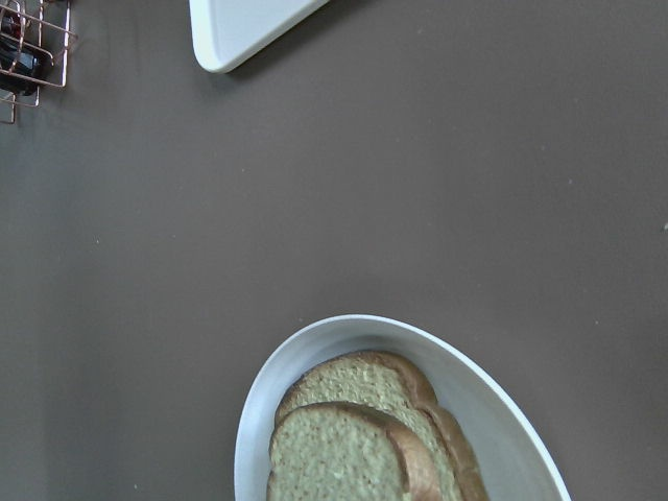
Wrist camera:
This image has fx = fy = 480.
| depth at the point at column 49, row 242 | 56.7 cm |
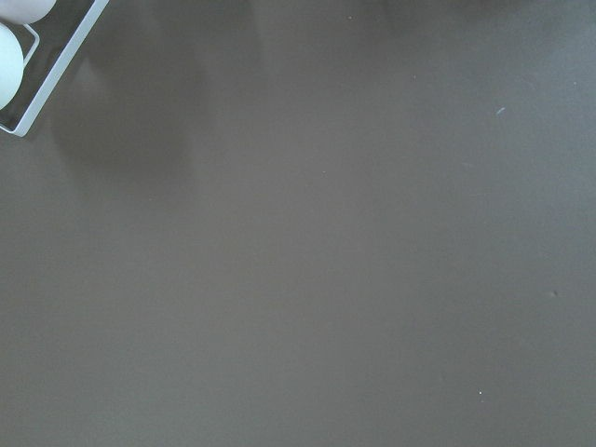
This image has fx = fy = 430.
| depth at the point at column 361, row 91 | 38.5 cm |
